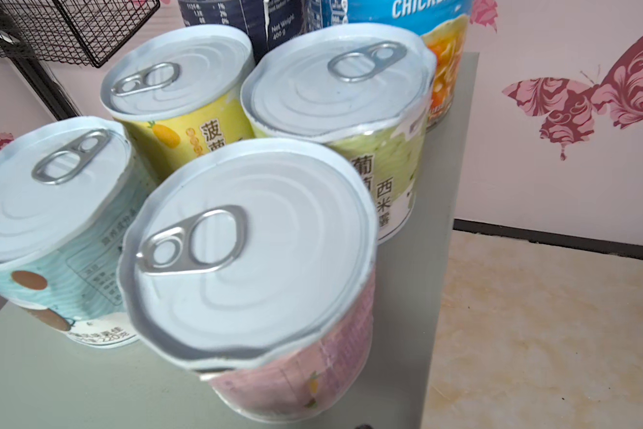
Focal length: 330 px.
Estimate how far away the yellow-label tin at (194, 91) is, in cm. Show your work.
Physical size ≈ 6.2 cm
Edges: (124, 124), (253, 65)
Apparent size = √((253 - 124)² + (124 - 65)²) = 142 px
Depth = focal length · physical size / apparent size = 330 · 6.2 / 142 = 14.4 cm
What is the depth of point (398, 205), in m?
0.14
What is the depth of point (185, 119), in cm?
13.9
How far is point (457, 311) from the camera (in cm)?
48.8
